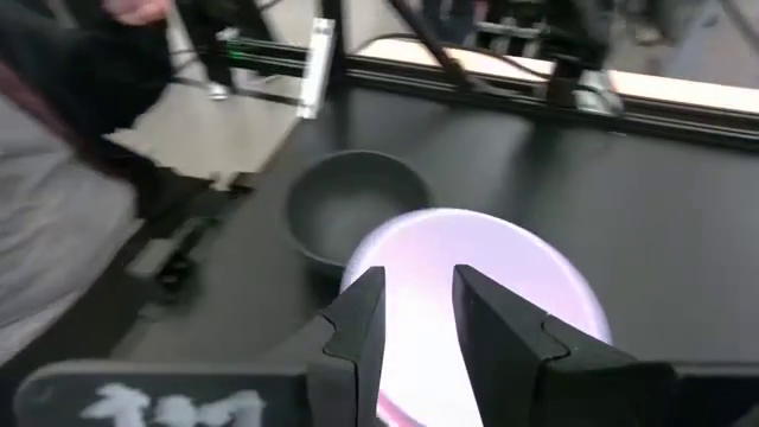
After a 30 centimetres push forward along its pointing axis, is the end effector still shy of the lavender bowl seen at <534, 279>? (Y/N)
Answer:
N
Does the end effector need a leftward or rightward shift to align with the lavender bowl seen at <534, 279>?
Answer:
right
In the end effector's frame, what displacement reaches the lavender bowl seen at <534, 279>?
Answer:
right: 9.0 centimetres; down: 7.4 centimetres; forward: 12.7 centimetres
